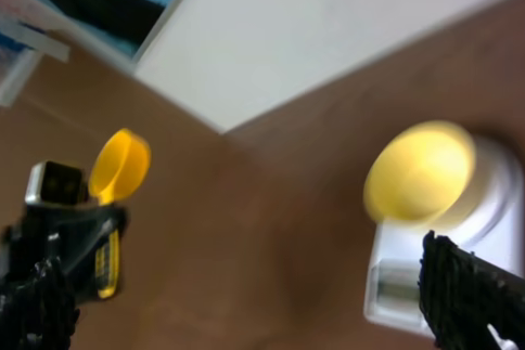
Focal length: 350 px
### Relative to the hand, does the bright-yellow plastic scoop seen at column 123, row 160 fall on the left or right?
left

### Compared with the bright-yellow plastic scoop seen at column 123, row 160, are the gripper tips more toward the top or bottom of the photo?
bottom

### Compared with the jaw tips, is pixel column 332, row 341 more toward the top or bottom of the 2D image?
bottom

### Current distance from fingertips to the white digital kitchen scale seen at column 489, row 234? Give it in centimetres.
35.5

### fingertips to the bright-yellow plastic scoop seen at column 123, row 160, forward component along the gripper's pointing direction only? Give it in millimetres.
205

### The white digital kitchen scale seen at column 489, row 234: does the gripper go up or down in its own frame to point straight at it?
down

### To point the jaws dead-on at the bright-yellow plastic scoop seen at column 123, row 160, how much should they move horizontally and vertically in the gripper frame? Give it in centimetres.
9.7 to the left / 6.3 down

